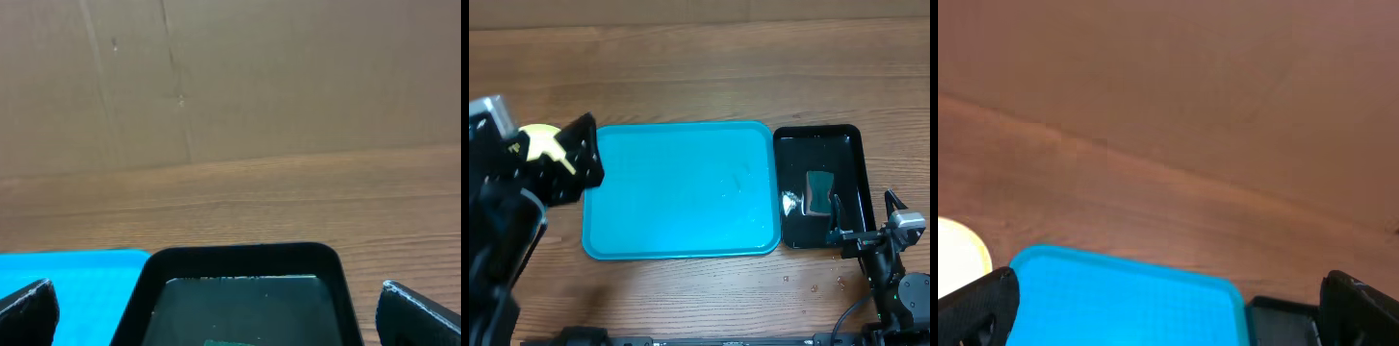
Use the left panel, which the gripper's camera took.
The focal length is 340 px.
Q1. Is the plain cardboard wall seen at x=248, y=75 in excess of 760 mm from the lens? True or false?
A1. false

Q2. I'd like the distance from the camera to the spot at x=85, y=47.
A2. About 58.5 cm.

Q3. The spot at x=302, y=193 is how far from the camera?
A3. About 50.3 cm from the camera.

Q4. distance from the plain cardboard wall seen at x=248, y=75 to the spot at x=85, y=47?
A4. I get 29.5 cm.

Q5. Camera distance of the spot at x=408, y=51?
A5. It's 54.3 cm away.

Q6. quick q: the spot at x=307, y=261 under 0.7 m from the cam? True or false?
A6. true

